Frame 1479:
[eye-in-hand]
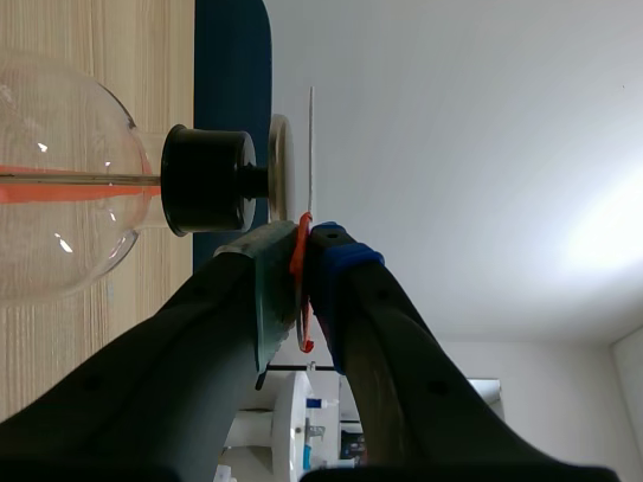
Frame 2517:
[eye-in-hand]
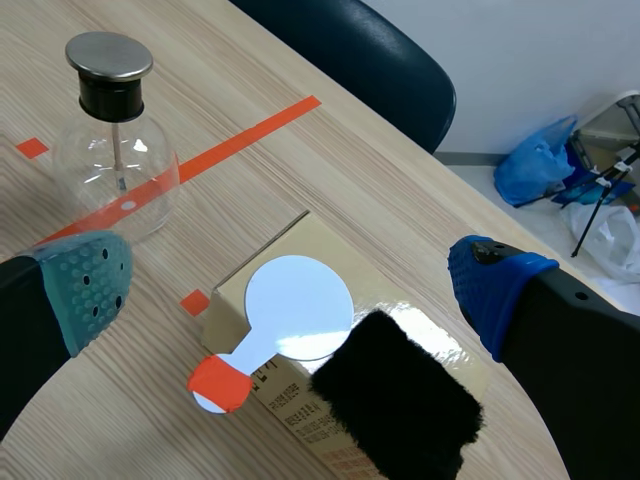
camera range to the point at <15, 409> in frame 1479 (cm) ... 26
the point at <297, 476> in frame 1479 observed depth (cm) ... 215
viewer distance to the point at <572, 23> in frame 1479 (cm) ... 95
